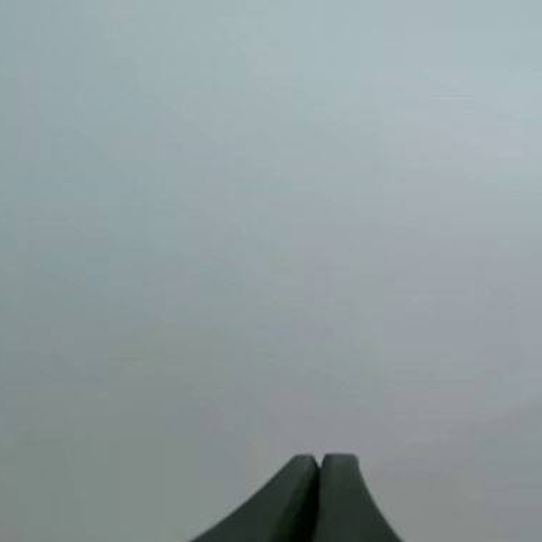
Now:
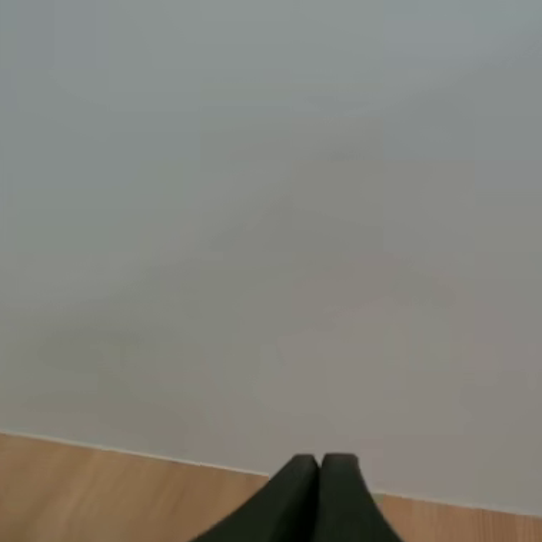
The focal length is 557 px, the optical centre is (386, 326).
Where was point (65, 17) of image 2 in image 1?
[14, 432]
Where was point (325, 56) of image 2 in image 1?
[220, 481]
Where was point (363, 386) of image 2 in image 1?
out of view
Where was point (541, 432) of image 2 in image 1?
out of view
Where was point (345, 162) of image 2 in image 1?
out of view
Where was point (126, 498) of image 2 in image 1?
out of view
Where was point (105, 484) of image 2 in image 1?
out of view
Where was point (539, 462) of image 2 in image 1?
out of view
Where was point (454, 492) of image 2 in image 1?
out of view
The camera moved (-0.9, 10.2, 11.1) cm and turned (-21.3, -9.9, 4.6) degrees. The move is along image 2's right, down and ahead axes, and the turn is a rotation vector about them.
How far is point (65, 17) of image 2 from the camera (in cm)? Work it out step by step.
In image 1: (14, 432)
Lens distortion: too large to triangulate
Depth by eye: about 27.9 cm
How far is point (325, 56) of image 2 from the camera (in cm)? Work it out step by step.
In image 1: (220, 481)
Lens distortion: small
Corrected for the turn = (220, 481) rotated by (21.3, 9.9, -4.6) degrees = (329, 276)
Disparity in y = 276 - 56 = 220 px
Pixels from centre = 276 - 326 = -50 px
Depth = (focal length * move down - pixels from centre * move ahead) / disparity = (557 * 10.2 - (-50) * 11.1) / 220 = (5681.4 - (-555)) / 220 = 6236.4 / 220 = 28.3 cm
